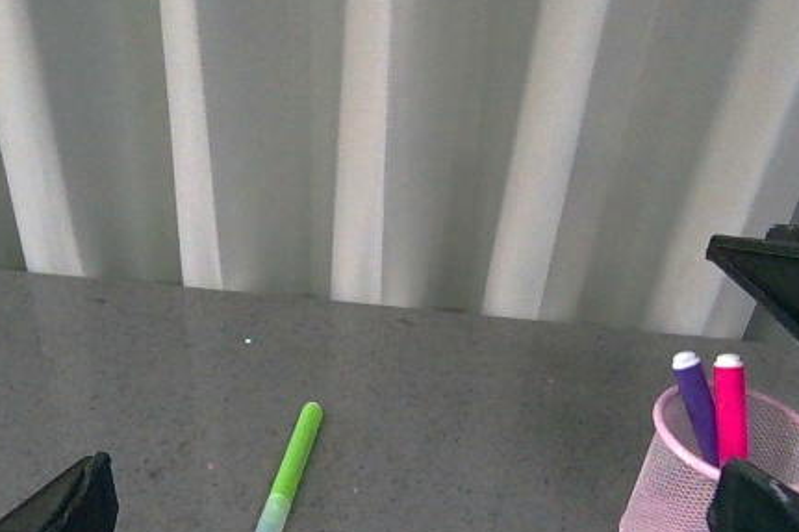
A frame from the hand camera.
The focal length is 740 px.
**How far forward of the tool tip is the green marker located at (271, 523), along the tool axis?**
About 10.0in.

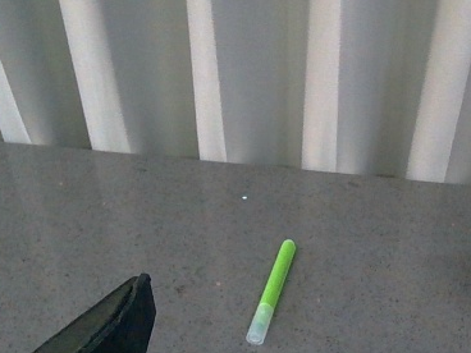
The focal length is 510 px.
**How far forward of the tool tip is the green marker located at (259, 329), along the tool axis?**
About 9.6in.

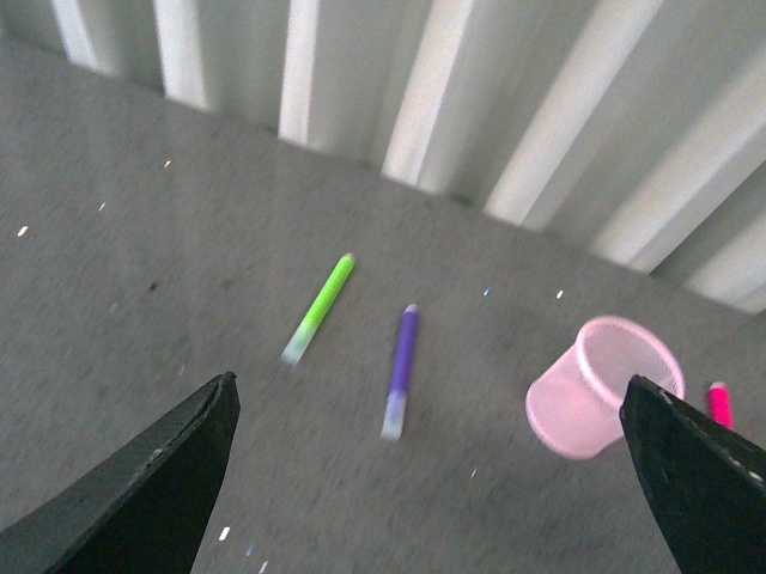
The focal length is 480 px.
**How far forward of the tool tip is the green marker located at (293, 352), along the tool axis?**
About 9.9in.

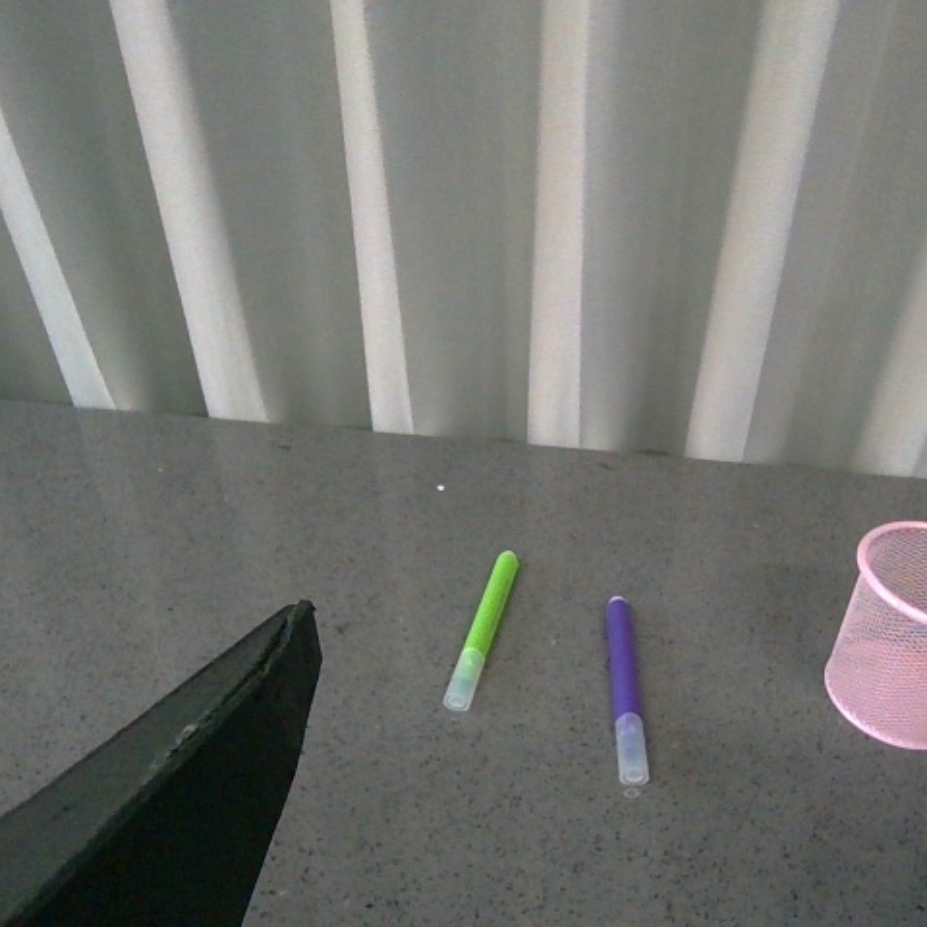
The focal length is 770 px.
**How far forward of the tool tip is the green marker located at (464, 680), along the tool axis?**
About 9.6in.

